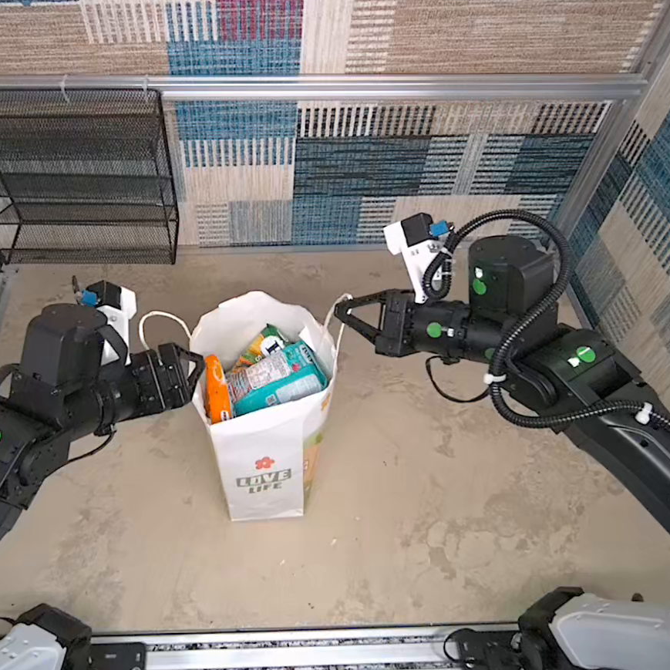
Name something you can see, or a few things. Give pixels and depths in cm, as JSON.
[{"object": "black wire shelf rack", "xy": [56, 176], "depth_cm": 112.4}]
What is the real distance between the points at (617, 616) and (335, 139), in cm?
83.1
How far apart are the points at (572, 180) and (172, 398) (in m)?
0.979
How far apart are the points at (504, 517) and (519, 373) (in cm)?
48.1
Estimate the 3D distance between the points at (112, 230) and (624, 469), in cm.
100.6
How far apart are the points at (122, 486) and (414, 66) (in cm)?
83.7
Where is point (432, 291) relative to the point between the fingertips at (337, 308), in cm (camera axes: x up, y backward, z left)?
1.8, 8.2, -8.5
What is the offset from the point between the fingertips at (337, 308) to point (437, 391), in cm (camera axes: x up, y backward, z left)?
-8.6, 6.6, -9.6
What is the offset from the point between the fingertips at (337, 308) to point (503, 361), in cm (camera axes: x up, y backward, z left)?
-4.5, 16.7, -12.2
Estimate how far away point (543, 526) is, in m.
0.873
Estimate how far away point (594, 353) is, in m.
0.500
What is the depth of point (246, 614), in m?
0.795
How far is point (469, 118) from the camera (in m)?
1.067
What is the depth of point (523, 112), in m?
1.058
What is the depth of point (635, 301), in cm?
103.7
